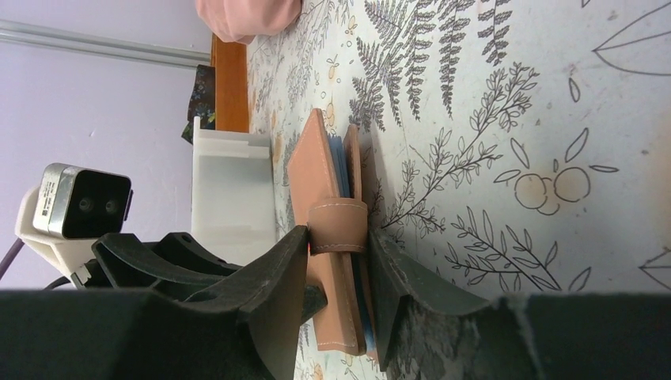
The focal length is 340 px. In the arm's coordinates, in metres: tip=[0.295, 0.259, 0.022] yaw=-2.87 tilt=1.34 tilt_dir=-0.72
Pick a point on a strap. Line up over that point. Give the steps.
Strap: pixel (339, 214)
Spot straight below the gripper: (336, 235)
Offset right in the picture ≈ 0.012 m
Offset up in the picture ≈ 0.009 m
Picture right, in the arm's axes = (cos(yaw), sin(yaw)) = (cos(-2.87), sin(-2.87)) = (-0.963, -0.268)
Picture up, in the arm's axes = (-sin(yaw), cos(yaw)) = (0.268, -0.963)
Move = offset right · picture right + offset up · picture up = 0.012 · (-0.963, -0.268) + 0.009 · (0.268, -0.963) = (-0.009, -0.012) m
Target = tip + move = (0.295, 0.259) + (-0.009, -0.012) = (0.286, 0.247) m
Length of the move = √((-0.009)² + (-0.012)²) = 0.015 m
Lined up already (within 0.02 m)? 0.015 < 0.02, so yes
